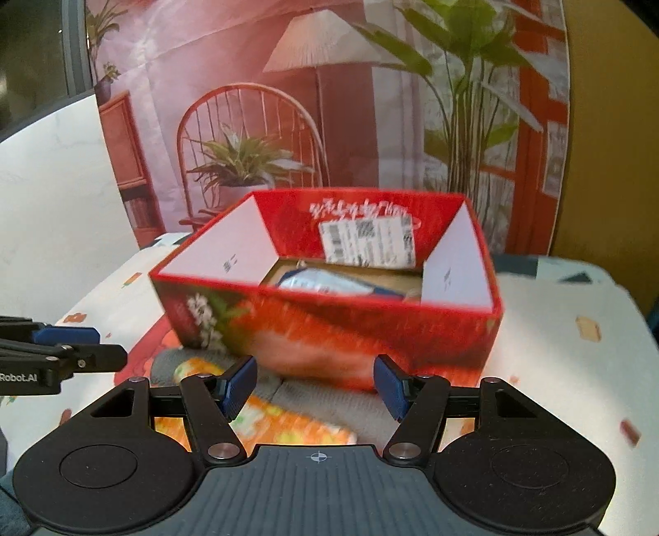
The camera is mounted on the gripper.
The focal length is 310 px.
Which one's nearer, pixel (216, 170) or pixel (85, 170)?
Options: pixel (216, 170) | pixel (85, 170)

pixel (216, 170)

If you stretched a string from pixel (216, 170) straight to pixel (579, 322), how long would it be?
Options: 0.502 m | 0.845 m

0.845 m

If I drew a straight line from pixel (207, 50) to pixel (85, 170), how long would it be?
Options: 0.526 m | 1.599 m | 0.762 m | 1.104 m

0.762 m

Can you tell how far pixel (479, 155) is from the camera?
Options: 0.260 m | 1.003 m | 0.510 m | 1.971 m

0.510 m

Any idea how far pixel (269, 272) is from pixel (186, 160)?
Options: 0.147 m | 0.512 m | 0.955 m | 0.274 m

0.512 m

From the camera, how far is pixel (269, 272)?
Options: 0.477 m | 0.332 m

0.477 m

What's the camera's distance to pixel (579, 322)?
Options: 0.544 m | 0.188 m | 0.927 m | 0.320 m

0.320 m

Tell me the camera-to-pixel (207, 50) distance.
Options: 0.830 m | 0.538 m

0.538 m

